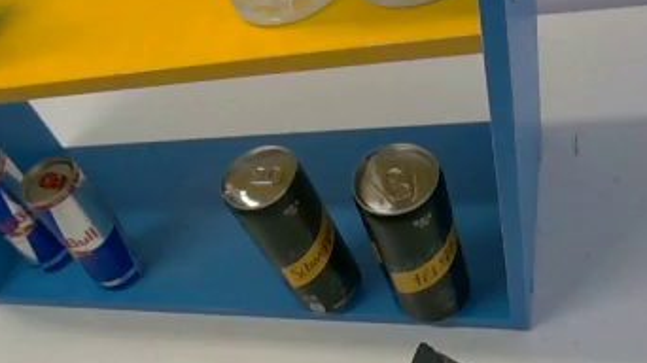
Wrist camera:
> I'd like to know the width of the slim can @ (59, 193).
About 44 millimetres, judging by the image.
> How far does the slim can @ (59, 193) lie from the point of view of this shot?
That's 588 millimetres.
